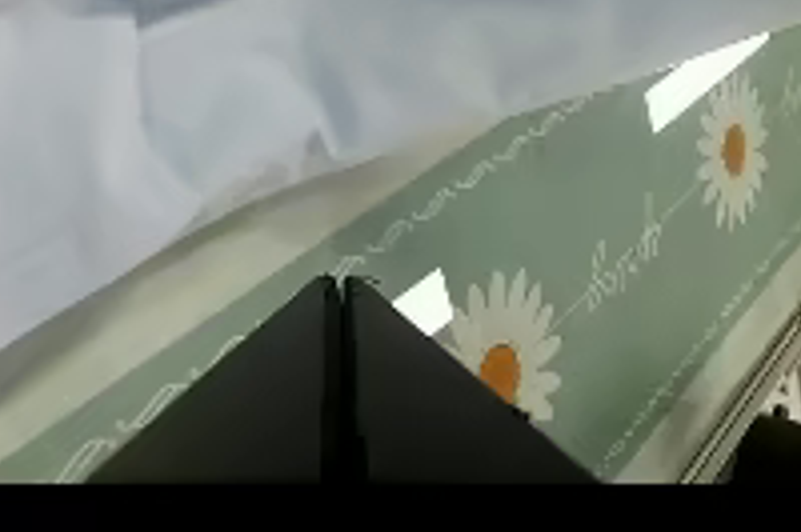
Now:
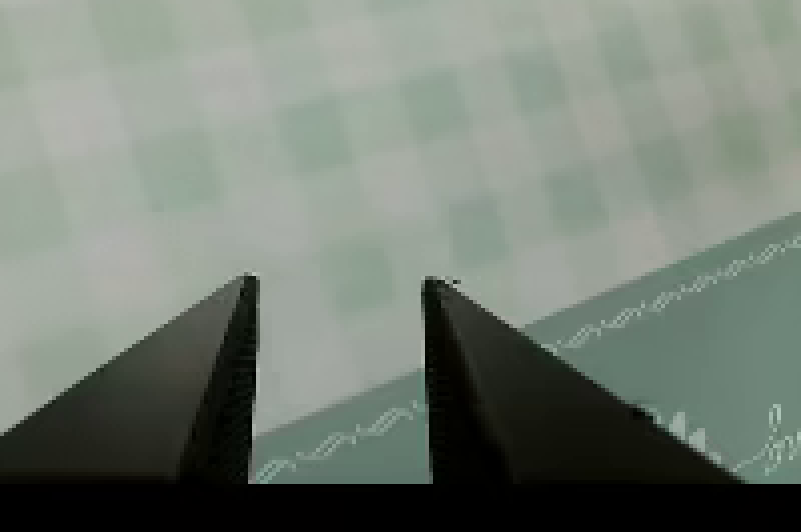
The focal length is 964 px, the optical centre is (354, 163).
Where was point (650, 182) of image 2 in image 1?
[506, 7]
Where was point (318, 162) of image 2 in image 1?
[129, 13]
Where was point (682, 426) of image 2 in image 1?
[522, 284]
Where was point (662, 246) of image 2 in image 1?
[515, 83]
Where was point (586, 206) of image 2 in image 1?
[444, 43]
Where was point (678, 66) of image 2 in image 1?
out of view
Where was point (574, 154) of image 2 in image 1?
out of view
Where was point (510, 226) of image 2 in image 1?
[364, 78]
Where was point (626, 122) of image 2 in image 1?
out of view
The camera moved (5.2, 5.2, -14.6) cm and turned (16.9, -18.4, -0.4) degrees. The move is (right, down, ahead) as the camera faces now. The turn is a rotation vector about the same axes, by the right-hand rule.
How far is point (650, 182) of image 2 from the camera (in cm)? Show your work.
Match in image 1: (506, 7)
Lens distortion: small
Corrected for the turn = (506, 7) rotated by (-16.9, 18.4, 0.4) degrees = (854, 297)
Shift in x = 854 - 650 = 204 px
Pixels from centre = 854 - 354 = 500 px
Depth = (focal length * move right - pixels from centre * move ahead) / shift = (964 * 5.2 - 500 * (-14.6)) / 204 = (5012.8 - (-7300)) / 204 = 12312.8 / 204 = 60.4 cm
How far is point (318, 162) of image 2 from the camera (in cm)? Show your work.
Match in image 1: (129, 13)
Lens distortion: small
Corrected for the turn = (129, 13) rotated by (-16.9, 18.4, 0.4) degrees = (445, 302)
Shift in y = 302 - 162 = 140 px
Pixels from centre = 302 - 163 = 139 px
Depth = (focal length * move down - pixels from centre * move ahead) / shift = (964 * 5.2 - 139 * (-14.6)) / 140 = (5012.8 - (-2029.4)) / 140 = 7042.2 / 140 = 50.3 cm
